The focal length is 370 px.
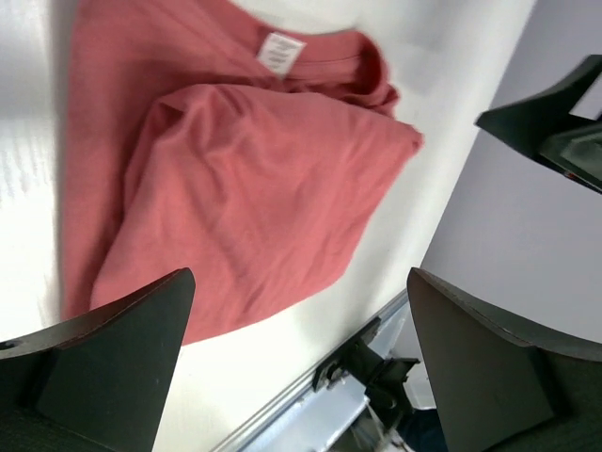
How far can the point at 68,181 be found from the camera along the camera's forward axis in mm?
175

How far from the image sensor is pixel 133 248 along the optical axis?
199mm

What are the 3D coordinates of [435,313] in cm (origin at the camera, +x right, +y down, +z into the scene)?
(4.5, 2.5, 11.8)

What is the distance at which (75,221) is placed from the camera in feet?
0.613

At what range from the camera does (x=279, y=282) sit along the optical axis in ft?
0.912

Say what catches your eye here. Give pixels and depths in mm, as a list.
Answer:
- white neck label (280,49): 221 mm

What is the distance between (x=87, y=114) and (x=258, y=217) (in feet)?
0.336

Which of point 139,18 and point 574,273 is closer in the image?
point 139,18

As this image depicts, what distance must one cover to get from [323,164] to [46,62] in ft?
0.478

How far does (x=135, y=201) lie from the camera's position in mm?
188

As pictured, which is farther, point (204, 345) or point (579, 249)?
point (579, 249)

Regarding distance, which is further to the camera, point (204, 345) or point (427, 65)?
point (427, 65)

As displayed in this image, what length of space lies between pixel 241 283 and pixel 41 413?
0.190 metres

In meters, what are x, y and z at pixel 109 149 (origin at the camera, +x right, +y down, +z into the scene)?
(-0.089, -0.041, 0.178)

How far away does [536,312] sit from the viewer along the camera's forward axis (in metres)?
0.747

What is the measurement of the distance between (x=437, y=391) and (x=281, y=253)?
0.158 m

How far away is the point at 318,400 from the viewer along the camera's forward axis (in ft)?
2.425

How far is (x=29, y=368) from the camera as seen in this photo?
0.063m
